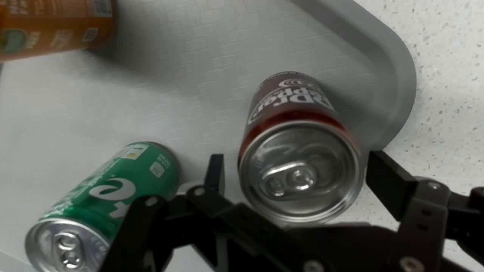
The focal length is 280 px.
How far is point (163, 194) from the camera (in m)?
0.211
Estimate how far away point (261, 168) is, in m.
0.123
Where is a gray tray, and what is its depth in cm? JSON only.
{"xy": [160, 89], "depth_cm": 22.2}
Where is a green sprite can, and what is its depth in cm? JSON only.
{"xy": [69, 238], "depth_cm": 14.9}
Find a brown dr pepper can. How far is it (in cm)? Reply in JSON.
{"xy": [301, 167], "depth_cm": 12.0}
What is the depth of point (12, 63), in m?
0.224
